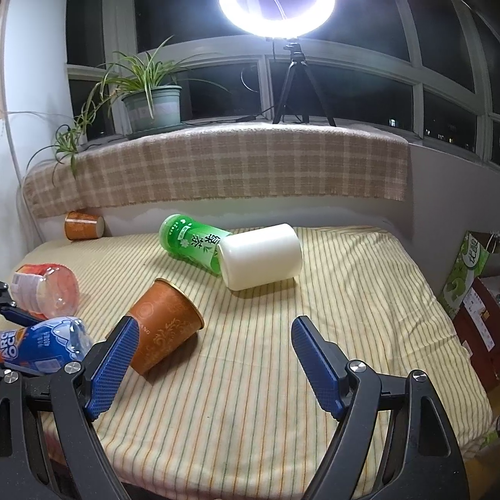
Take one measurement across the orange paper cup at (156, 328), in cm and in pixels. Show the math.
Actual size ~ 5.9 cm
Endpoints: (135, 302), (174, 350)
Apparent size = sqrt((174 - 135)**2 + (350 - 302)**2) = 62 px
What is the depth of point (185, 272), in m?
0.36
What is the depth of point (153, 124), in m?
0.46
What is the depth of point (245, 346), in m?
0.23
